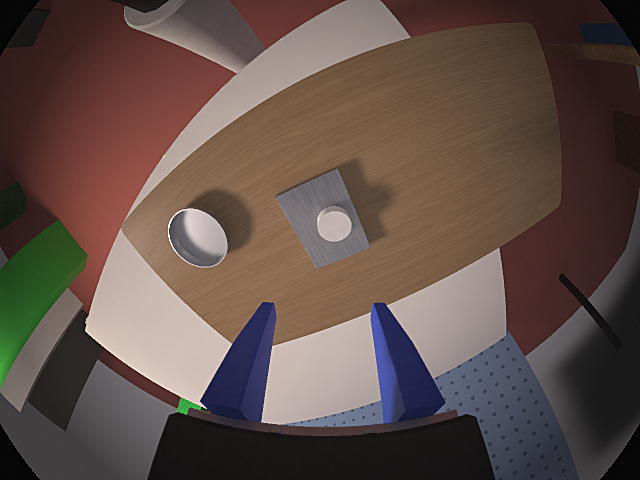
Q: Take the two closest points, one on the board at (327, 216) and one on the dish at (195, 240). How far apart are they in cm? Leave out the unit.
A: 6.2
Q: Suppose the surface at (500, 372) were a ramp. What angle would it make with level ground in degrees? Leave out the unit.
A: 90
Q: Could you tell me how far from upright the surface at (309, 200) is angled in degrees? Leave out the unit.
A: 90
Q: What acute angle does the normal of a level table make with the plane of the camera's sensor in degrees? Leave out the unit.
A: 60
